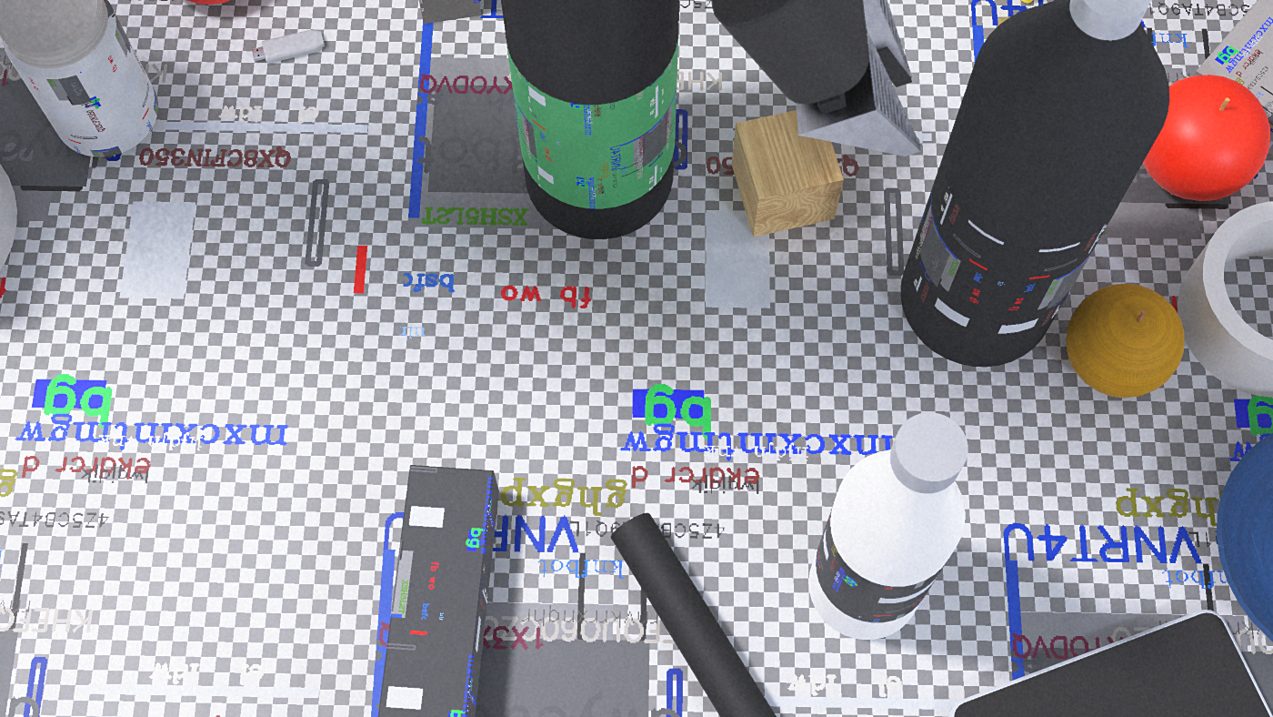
The range from the camera to the bottle seen at 891,530 is 77 cm.
Looking through the camera, the surface at 832,160 is about 97 cm away.
Between the surface at 1047,71 and the cube seen at 784,175, the lens is nearest to the surface at 1047,71.
The depth of the plug seen at 289,46 is 104 cm.
